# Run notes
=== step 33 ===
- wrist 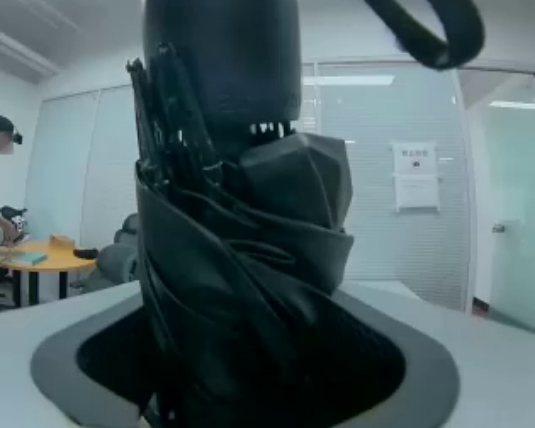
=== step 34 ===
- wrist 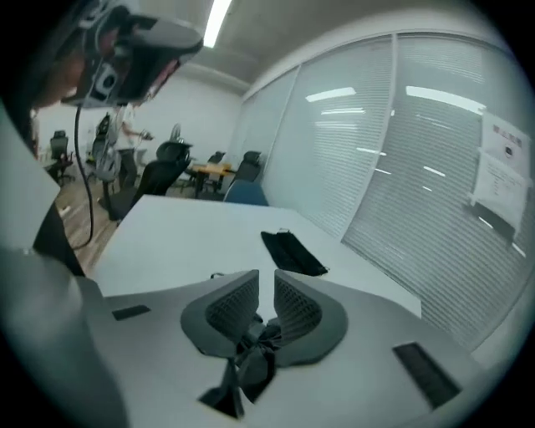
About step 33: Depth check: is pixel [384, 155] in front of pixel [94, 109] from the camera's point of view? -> Yep.
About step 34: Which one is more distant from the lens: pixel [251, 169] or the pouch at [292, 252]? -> pixel [251, 169]
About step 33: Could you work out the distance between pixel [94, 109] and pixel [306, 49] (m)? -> 2.10
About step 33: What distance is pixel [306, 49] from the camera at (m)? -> 1.71
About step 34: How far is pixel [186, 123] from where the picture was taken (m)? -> 2.45
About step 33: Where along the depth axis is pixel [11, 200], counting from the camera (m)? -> 2.16
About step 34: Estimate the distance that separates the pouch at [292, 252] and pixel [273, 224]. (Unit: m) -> 0.23
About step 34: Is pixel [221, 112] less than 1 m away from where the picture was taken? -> Nope.
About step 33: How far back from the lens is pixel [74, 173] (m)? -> 2.13
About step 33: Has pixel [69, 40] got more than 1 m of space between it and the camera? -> Yep.
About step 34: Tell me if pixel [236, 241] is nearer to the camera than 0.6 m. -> Yep.
